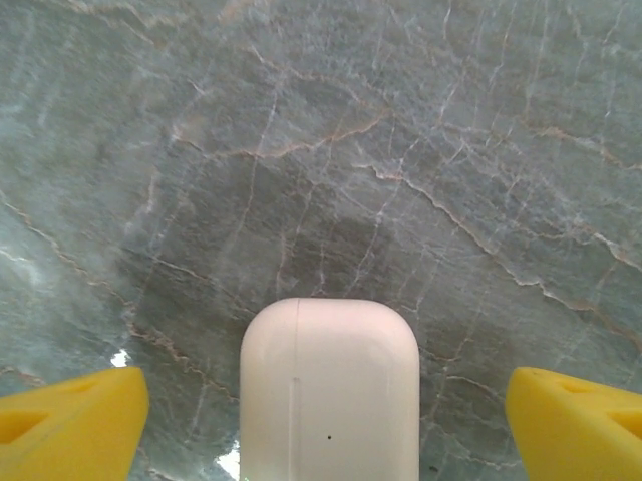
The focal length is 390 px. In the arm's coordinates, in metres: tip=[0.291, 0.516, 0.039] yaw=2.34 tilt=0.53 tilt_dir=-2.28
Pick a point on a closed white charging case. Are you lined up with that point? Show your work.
Closed white charging case: at (329, 351)
Going straight down, the gripper lands at: (326, 384)
Offset right in the picture ≈ 0.001 m
Offset up in the picture ≈ 0.009 m
Picture right, in the arm's axes = (cos(yaw), sin(yaw)) = (cos(2.34), sin(2.34)) = (-0.696, 0.718)
Picture up, in the arm's axes = (-sin(yaw), cos(yaw)) = (-0.718, -0.696)
Move = offset right × picture right + offset up × picture up = 0.001 × (-0.696, 0.718) + 0.009 × (-0.718, -0.696) = (-0.007, -0.006) m
Target = tip + move = (0.291, 0.516) + (-0.007, -0.006) = (0.284, 0.510) m
Length of the move = √((-0.007)² + (-0.006)²) = 0.009 m
Lined up (within 0.02 m)? 0.009 < 0.02, so yes
